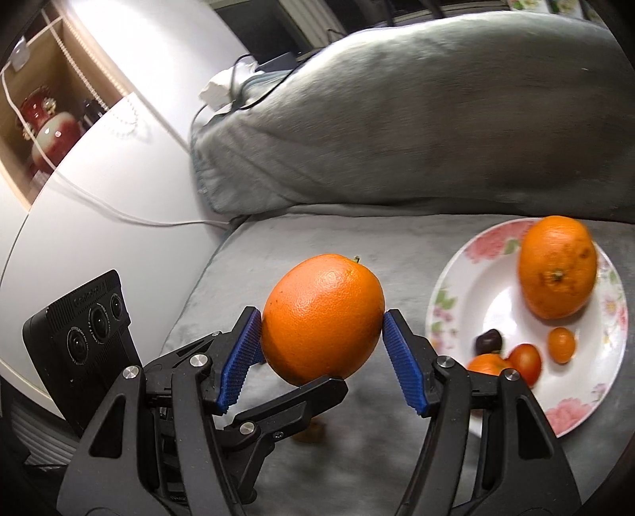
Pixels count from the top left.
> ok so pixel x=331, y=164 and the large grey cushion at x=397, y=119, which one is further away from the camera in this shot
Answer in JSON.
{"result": "pixel x=331, y=164"}
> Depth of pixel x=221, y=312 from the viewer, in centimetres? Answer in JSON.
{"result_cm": 35.3}
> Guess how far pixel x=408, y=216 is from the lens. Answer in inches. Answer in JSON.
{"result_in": 10.8}
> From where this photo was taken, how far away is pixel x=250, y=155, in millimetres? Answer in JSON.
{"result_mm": 328}
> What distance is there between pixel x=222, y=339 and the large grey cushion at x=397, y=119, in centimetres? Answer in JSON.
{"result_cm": 20.1}
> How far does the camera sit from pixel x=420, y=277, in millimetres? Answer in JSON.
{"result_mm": 220}
